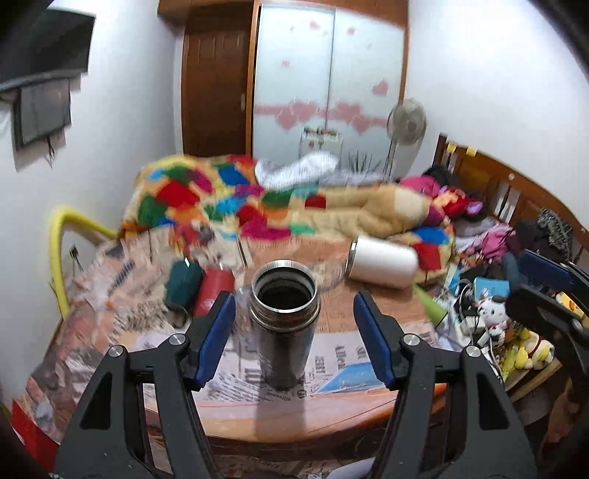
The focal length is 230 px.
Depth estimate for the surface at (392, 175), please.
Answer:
7.4 feet.
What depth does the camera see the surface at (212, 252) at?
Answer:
1.9 feet.
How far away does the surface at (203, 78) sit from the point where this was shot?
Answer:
6.7 feet.
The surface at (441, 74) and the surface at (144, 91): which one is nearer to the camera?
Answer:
The surface at (441, 74).
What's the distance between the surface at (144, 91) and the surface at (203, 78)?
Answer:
2.8 feet.
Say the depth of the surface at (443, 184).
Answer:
3.8 feet.
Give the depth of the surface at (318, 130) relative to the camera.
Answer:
6.1 feet.
